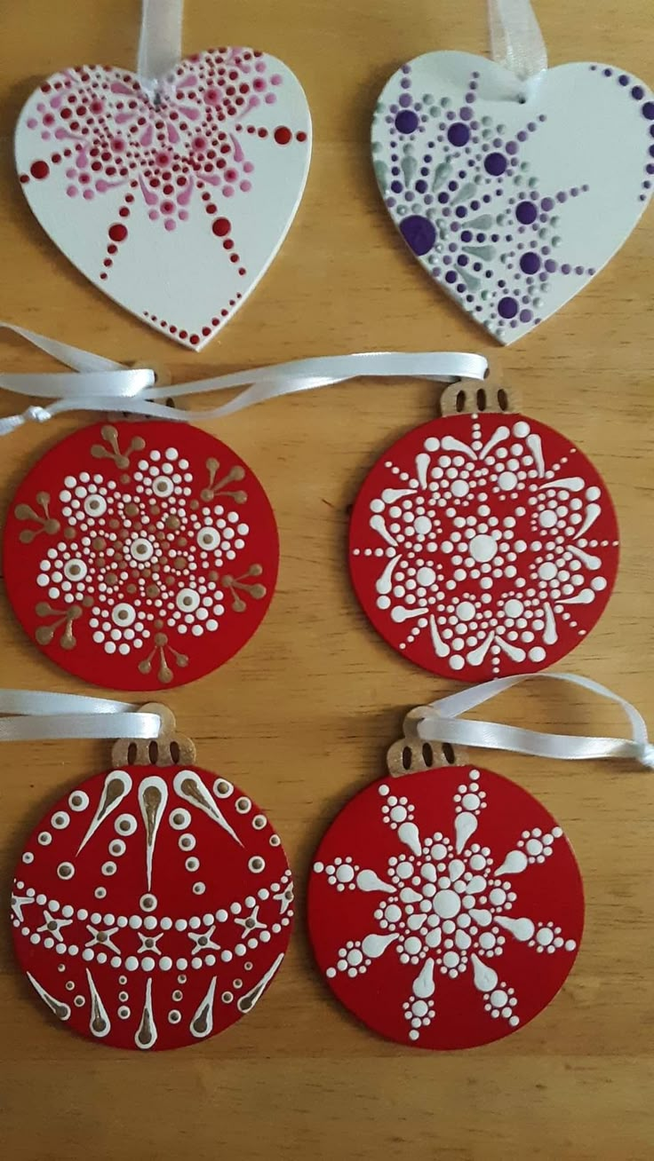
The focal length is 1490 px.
Looking at this photo, what's the depth of the red round ornament near (x=151, y=905)? Measure in cm.
=> 40.1
Tell me if the heart-shaped ornament near (x=169, y=180) is wider than 10 centimeters. Answer yes or no.
=> no
Let me know whether the red circular wooden ornament near (x=444, y=908) exceeds 5 centimeters in width. Answer yes or no.
=> yes
what depth is the ornament cap near (x=155, y=746) at
Measure in cm.
=> 40.9
Would you mind estimating how wide the red round ornament near (x=151, y=905) is? Measure in cm.
=> 7.5
is the ornament cap near (x=155, y=746) over 1 centimeter wide
Answer yes or no.
=> yes
